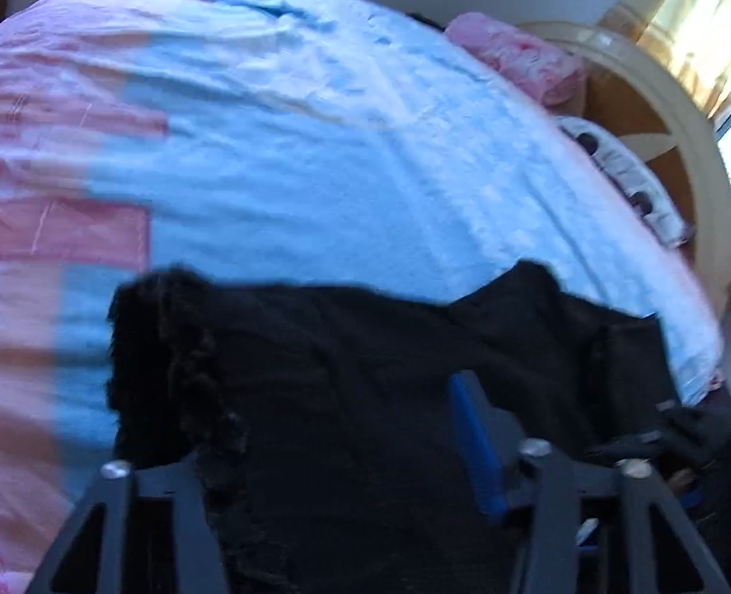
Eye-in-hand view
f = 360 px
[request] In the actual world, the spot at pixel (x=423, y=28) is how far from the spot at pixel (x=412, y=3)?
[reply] 1109 mm.
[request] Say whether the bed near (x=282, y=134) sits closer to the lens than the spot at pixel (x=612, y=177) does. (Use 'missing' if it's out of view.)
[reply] Yes.
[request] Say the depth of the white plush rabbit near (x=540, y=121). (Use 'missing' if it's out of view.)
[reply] missing
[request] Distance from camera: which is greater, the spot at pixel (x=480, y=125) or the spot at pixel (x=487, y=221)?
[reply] The spot at pixel (x=480, y=125).
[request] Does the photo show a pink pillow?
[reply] Yes.
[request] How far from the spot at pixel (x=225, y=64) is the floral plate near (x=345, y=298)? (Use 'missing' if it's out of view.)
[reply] missing
